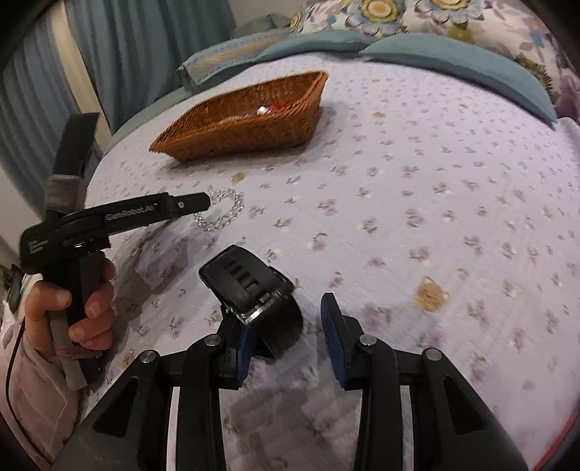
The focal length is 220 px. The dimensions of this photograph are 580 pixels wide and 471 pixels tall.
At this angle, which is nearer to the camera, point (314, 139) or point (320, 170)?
point (320, 170)

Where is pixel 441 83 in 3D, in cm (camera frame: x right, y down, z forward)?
(36.7, -37.9, 33.7)

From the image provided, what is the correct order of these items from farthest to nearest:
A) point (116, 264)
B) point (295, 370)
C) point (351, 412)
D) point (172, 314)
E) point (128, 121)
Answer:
1. point (128, 121)
2. point (116, 264)
3. point (172, 314)
4. point (295, 370)
5. point (351, 412)

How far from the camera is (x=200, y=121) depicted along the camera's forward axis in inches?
15.38

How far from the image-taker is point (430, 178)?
17.2cm

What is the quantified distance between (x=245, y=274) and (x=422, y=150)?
0.230 meters

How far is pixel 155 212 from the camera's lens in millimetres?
132

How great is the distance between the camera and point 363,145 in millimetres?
231

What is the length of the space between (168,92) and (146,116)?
88.6 cm

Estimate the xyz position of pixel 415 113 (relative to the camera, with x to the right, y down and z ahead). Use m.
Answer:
(0.200, -0.202, 0.267)

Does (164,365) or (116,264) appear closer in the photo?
(164,365)

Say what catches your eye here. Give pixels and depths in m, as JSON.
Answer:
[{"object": "black watch", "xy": [249, 286], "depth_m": 0.094}]

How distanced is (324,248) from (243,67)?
1.231 m

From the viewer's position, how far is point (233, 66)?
88.6 centimetres

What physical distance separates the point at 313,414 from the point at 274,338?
0.169 ft

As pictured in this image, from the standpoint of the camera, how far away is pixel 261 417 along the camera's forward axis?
94 millimetres

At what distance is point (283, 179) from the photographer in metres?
0.229

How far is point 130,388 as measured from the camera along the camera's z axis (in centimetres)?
4.6
